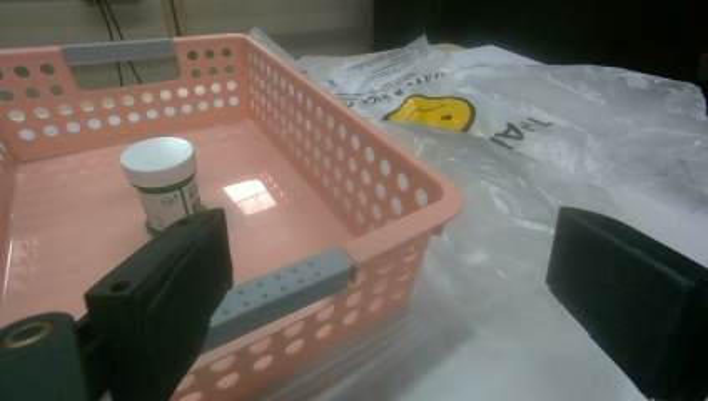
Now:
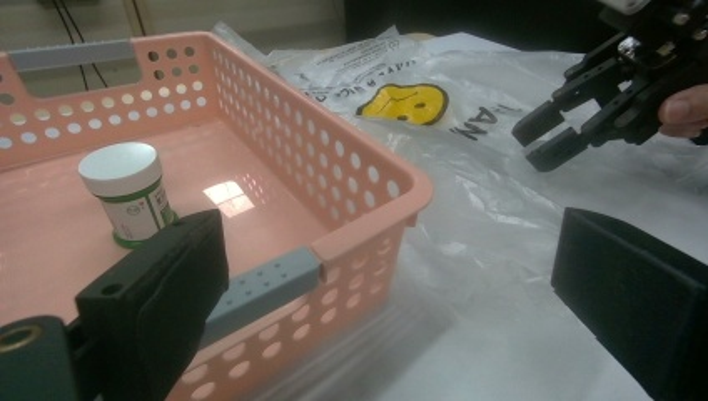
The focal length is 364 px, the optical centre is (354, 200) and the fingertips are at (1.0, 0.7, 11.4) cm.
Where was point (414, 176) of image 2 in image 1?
[444, 186]
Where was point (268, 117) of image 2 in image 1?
[299, 120]
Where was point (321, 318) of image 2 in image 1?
[343, 319]
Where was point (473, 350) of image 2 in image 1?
[492, 360]
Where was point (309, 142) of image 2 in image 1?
[339, 147]
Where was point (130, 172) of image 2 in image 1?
[168, 165]
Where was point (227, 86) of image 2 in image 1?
[261, 87]
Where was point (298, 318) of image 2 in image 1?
[322, 317]
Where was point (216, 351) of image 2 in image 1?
[243, 343]
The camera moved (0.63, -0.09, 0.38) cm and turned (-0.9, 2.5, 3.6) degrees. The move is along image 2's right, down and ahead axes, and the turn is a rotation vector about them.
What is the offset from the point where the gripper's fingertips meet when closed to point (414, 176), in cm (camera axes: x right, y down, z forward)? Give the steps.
In image 1: (444, 186)
Lens distortion: small
Without the rotation = (444, 186) rotated by (0.9, -2.5, -3.6) degrees = (426, 175)
Shift in x = 426 - 414 = 12 px
Pixels from centre = 426 - 354 = 72 px
Depth = (focal length · move right - pixels from centre · move ahead) / shift = (364 · 0.63 - 72 · 0.38) / 12 = (229.32 - 27.36) / 12 = 201.96 / 12 = 16.8 cm
Right of the camera = (x - centre x) · depth / focal length = (414 - 354) · 16.8 / 364 = 2.8 cm
Down from the camera = (y - centre y) · depth / focal length = (176 - 200) · 16.8 / 364 = -1.1 cm
Offset = (right, down, depth) - fingertips = (2.8, -1.1, 16.8) - (1.0, 0.7, 11.4) = (1.8, -1.8, 5.4) cm
Is that point where the fingertips would close? no
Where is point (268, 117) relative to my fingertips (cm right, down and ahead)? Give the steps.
In image 1: (299, 120)
Lens distortion: small
Without the rotation = (299, 120) rotated by (0.9, -2.5, -3.6) degrees = (277, 117)
Shift in x = 277 - 268 = 9 px, too small to triangulate
Depth by eye ≈ 27.0 cm
Right of the camera = (x - centre x) · depth / focal length = (268 - 354) · 27.0 / 364 = -6.4 cm
Down from the camera = (y - centre y) · depth / focal length = (117 - 200) · 27.0 / 364 = -6.2 cm
Offset = (right, down, depth) - fingertips = (-6.4, -6.2, 27.0) - (1.0, 0.7, 11.4) = (-7.4, -6.9, 15.6) cm
Is that point where the fingertips would close? no
